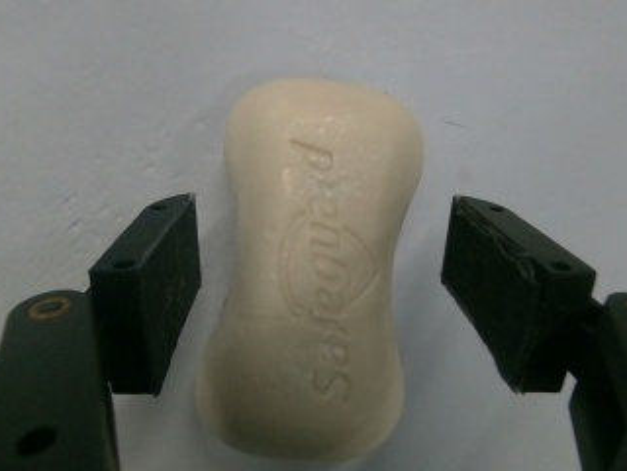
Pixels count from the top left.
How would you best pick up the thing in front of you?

Gently, by its narrow waist.

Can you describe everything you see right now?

I see a cream-coloured bar of soap with a narrowed middle and raised lettering, lying on a plain, pale surface. My two black gripper fingers are open on either side of it. Nothing else is on the surface apart from a few faint marks.

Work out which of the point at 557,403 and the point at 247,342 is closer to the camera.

The point at 247,342.

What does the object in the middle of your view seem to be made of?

It seems to be made of solid soap.

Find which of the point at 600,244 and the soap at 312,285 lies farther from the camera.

The point at 600,244.

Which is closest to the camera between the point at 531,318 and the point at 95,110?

The point at 531,318.

